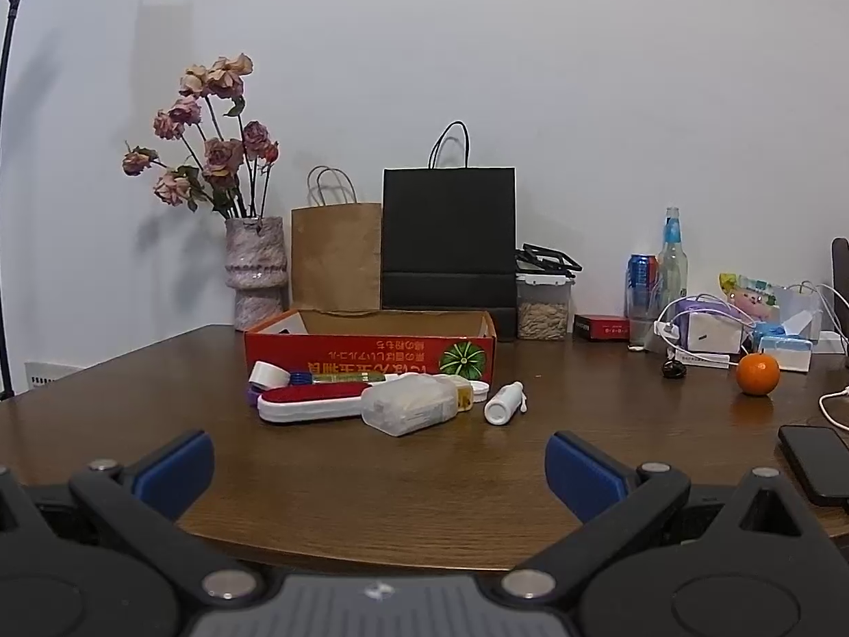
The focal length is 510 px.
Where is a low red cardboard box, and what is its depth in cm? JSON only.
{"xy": [372, 355], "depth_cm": 65.2}
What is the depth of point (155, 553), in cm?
5.9
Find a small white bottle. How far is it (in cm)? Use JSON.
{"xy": [504, 403], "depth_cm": 52.4}
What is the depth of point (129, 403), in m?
0.589
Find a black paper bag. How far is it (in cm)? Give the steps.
Location: (448, 238)
Endpoints: (379, 251), (518, 253)
Size in the image = sqrt((518 - 379)**2 + (253 - 251)**2) = 139 px
Real size ~ 26.6 cm
Depth = focal length * real size / size in the image = 510 * 26.6 / 139 = 97.6 cm
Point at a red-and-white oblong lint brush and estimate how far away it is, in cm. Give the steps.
Location: (311, 403)
Endpoints: (256, 407), (360, 397)
Size in the image = sqrt((360 - 256)**2 + (407 - 397)**2) = 104 px
Real size ~ 11.3 cm
Depth = focal length * real size / size in the image = 510 * 11.3 / 104 = 55.4 cm
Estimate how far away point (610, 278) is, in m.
1.006
